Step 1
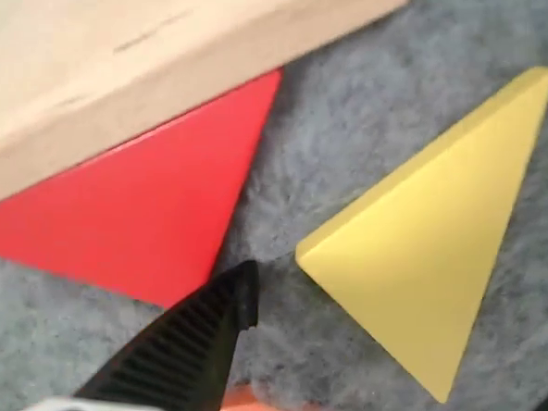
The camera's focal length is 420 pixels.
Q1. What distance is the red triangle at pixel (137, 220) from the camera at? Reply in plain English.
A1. That's 0.110 m.

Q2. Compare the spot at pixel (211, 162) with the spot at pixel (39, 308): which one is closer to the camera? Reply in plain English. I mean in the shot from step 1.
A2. The spot at pixel (211, 162), it seems.

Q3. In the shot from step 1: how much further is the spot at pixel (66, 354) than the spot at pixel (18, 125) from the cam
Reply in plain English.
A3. The gap is 0.037 m.

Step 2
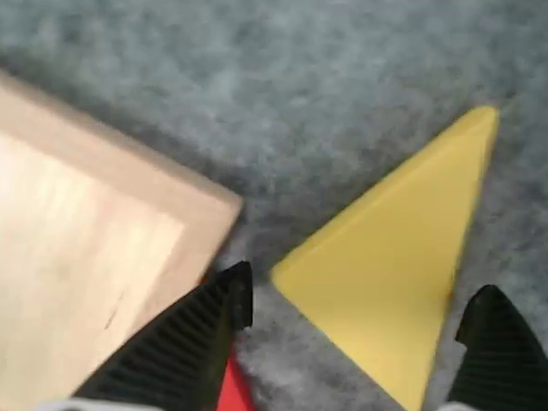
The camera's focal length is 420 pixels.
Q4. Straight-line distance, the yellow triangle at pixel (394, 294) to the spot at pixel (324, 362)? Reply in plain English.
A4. The distance is about 0.036 m.

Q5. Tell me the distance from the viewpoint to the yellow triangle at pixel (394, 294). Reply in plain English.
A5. The yellow triangle at pixel (394, 294) sits about 0.118 m away.

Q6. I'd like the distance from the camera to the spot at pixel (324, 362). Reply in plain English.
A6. Depth: 0.135 m.

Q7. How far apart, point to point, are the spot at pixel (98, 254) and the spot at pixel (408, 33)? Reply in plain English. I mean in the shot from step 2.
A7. It's about 0.103 m.

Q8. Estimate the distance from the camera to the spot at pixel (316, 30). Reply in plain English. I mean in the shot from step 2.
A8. The spot at pixel (316, 30) sits about 0.101 m away.

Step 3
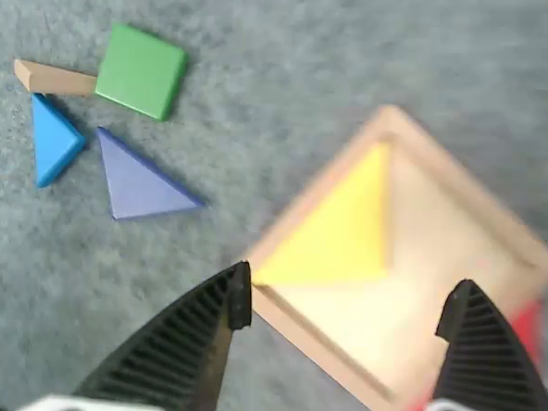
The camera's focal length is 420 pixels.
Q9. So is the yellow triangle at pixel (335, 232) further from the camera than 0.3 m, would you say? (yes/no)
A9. No.

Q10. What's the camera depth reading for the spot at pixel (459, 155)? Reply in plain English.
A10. It's about 0.207 m away.

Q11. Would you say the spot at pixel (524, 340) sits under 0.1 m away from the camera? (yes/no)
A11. No.

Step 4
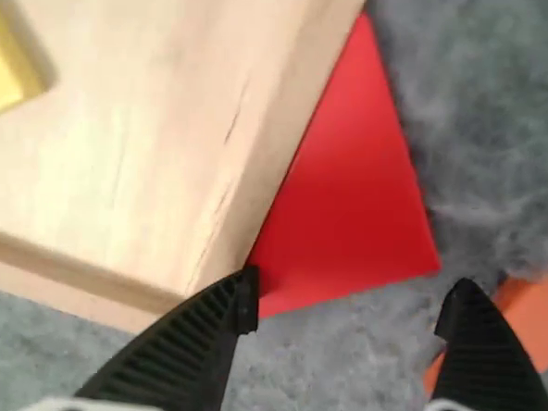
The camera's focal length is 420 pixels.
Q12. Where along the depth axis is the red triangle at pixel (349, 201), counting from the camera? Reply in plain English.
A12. Depth: 0.114 m.

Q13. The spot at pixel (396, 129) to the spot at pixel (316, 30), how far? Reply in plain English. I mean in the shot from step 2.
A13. It's about 0.032 m.

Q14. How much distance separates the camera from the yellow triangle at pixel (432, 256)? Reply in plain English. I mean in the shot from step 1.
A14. That's 0.109 m.

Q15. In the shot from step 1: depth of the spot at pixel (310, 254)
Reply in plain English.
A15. It's 0.110 m away.

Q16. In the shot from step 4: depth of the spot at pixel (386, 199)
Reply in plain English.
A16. 0.113 m.

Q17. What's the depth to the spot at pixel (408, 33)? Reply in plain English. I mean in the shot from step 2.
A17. It's about 0.100 m away.

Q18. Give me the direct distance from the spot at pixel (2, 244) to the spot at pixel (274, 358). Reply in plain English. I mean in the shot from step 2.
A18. That's roughly 0.088 m.

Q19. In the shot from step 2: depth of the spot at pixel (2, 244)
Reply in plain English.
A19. Looks like 0.122 m.

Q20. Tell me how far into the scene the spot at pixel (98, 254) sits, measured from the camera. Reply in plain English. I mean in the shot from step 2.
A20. It's 0.123 m away.

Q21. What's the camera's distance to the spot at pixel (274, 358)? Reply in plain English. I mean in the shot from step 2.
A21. I'd estimate 0.135 m.

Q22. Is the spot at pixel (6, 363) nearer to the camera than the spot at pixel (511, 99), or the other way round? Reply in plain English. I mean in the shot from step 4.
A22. Going with the spot at pixel (511, 99).

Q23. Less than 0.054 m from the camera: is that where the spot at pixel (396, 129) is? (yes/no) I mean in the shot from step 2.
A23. No.

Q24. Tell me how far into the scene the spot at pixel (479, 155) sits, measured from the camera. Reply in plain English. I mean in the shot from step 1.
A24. 0.100 m or so.

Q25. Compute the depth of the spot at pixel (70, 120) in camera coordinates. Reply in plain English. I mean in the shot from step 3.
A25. Looks like 0.222 m.

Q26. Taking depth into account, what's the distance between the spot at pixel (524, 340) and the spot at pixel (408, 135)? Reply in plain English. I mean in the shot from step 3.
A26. My estimate is 0.122 m.

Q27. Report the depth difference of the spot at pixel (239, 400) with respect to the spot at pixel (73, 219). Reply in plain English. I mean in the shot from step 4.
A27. It's 0.028 m farther away.

